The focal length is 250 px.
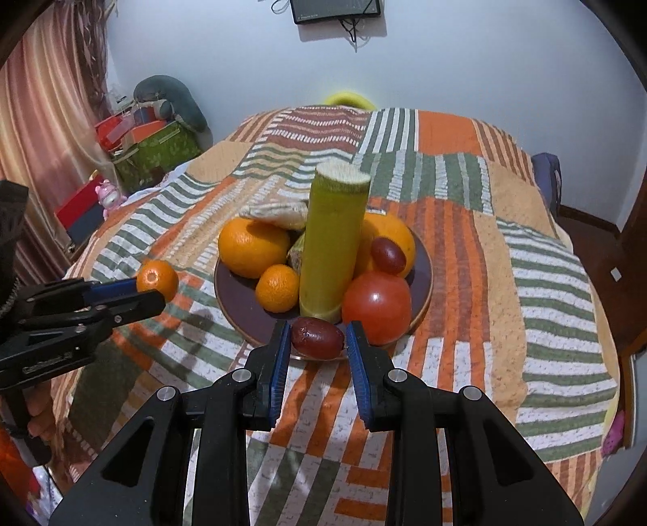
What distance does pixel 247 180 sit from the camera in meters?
0.37

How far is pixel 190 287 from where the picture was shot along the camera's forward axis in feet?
0.77

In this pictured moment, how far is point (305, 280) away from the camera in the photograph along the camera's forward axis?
0.17 metres

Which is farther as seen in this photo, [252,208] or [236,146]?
[236,146]

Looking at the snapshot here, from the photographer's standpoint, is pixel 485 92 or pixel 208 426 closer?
pixel 208 426

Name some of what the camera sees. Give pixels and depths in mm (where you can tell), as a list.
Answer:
- patchwork bedspread (464,251): 221 mm
- dark screen (335,10)

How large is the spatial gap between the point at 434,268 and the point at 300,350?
0.505ft

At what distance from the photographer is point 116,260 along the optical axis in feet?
0.90

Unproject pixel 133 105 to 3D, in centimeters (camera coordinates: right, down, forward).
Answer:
(-131.9, -117.3, 114.6)

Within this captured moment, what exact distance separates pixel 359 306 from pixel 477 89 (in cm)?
129.8

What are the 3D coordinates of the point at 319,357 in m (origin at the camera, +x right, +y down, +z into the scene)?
(0.002, 0.045, 0.122)

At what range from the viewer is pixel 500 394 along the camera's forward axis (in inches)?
4.87

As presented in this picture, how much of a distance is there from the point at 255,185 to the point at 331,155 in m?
0.13

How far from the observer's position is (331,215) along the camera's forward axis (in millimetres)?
141

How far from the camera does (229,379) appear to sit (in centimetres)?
7.3

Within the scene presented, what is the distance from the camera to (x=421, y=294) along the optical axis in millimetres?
185

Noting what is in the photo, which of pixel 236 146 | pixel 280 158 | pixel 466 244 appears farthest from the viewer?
pixel 236 146

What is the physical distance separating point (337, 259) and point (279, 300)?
0.06m
